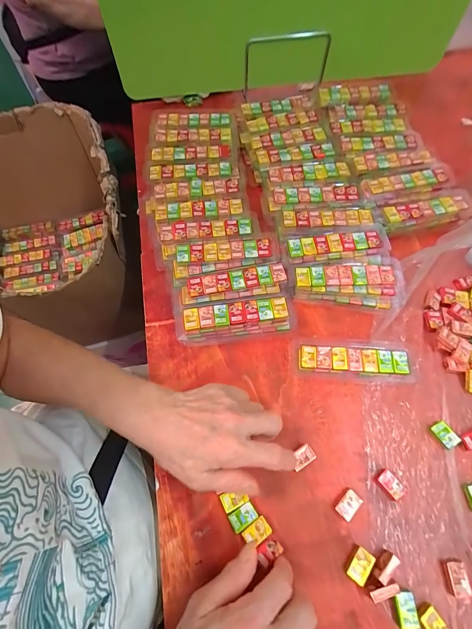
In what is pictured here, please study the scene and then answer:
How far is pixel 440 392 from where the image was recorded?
1.152 ft

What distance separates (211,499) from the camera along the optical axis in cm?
30.8

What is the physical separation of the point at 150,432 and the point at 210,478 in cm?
6.3

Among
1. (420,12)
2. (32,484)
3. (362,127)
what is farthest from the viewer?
(420,12)

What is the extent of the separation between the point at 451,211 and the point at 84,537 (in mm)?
566

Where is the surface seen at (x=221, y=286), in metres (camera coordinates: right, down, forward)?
(-0.017, -0.034, 0.376)

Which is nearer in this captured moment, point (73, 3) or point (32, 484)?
point (32, 484)

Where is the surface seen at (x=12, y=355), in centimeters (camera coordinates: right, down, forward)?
(-21.7, 4.0, 30.2)

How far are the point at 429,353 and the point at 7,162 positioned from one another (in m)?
0.93

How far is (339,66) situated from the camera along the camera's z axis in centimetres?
62.5

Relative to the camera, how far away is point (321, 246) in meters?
0.40

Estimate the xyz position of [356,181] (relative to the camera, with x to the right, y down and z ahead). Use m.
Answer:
(0.179, -0.199, 0.464)

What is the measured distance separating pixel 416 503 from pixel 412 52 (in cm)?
85.0

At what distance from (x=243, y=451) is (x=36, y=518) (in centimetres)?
15.1

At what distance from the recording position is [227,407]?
0.28 metres

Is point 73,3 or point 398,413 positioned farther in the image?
point 73,3

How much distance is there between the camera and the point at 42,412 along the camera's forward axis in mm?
354

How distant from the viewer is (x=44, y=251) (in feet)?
2.63

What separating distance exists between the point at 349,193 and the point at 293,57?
0.35 m

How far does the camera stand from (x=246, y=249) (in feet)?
1.31

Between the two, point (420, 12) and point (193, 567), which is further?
point (420, 12)

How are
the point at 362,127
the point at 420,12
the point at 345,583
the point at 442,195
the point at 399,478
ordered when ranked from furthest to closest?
1. the point at 420,12
2. the point at 362,127
3. the point at 442,195
4. the point at 399,478
5. the point at 345,583

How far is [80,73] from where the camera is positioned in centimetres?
100.5
